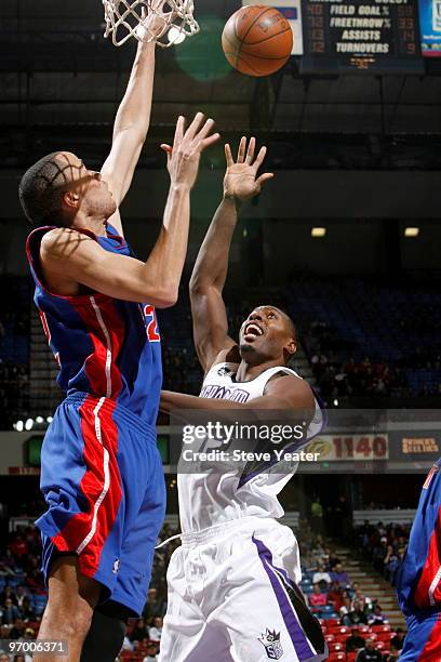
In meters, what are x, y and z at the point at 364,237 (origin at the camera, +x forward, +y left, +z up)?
(19.84, -3.22, 2.09)

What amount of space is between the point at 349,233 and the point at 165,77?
5.95 metres

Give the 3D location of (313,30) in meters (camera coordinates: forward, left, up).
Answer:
(9.98, -1.05, 3.37)

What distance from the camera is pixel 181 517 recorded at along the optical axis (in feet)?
11.8

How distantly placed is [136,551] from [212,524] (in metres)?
1.13

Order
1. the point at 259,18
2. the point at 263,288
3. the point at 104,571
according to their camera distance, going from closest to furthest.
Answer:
the point at 104,571 → the point at 259,18 → the point at 263,288

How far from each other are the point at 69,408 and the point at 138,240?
16.3 metres

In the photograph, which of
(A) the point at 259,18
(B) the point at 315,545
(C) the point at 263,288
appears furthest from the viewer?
(C) the point at 263,288

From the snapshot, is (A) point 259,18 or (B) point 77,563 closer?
(B) point 77,563

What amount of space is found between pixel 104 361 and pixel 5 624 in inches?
304

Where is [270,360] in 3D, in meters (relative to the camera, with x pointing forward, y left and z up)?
(3.84, -0.22, -0.13)

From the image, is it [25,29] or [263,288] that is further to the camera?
[263,288]

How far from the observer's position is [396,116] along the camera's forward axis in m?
17.0

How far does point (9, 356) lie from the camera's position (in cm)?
1528

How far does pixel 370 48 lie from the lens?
33.4 ft

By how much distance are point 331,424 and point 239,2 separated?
577 cm

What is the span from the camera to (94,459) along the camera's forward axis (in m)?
2.34

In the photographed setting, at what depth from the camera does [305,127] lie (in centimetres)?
1733

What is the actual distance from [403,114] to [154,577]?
1028 cm

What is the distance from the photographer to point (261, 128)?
1591 cm

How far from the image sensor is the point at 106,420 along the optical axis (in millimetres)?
2420

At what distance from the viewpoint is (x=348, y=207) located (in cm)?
1706

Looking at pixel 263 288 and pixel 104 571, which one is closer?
pixel 104 571
